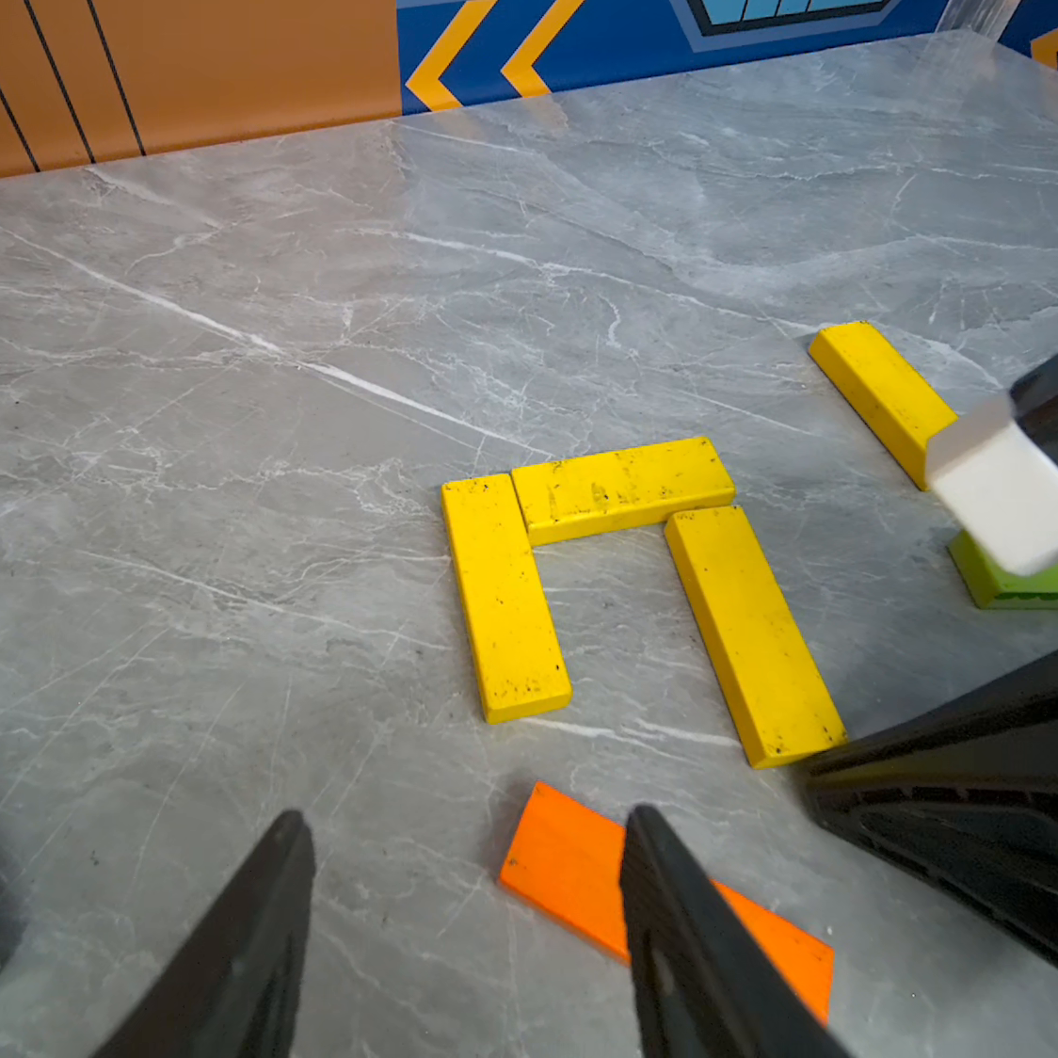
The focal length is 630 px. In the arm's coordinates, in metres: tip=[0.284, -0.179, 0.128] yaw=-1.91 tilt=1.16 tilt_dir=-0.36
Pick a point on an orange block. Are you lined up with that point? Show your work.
Orange block: pixel (562, 867)
Spot straight below the gripper: (452, 936)
Error right in the picture ≈ 0.031 m
Error up in the picture ≈ 0.015 m
Picture right, in the arm's axes = (cos(yaw), sin(yaw)) = (cos(-1.91), sin(-1.91)) = (-0.333, -0.943)
Picture up, in the arm's axes = (-sin(yaw), cos(yaw)) = (0.943, -0.333)
Move = error right × picture right + error up × picture up = 0.031 × (-0.333, -0.943) + 0.015 × (0.943, -0.333) = (0.004, -0.034) m
Goal = tip + move = (0.284, -0.179) + (0.004, -0.034) = (0.288, -0.213) m
Length of the move = √(0.004² + (-0.034)²) = 0.034 m
Lined up (within 0.02 m)? 0.034 ≥ 0.02, so no
